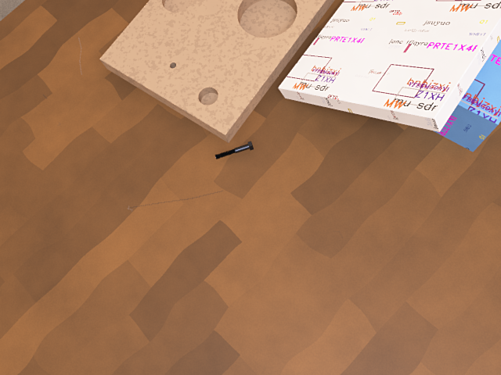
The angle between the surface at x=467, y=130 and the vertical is 0°.
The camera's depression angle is 71°.
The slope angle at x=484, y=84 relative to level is 0°.
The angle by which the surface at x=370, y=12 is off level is 31°.
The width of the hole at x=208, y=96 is 1.5 centimetres.
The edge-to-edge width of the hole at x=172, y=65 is 0.5 centimetres.
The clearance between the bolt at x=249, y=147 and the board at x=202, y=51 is 0.6 centimetres.
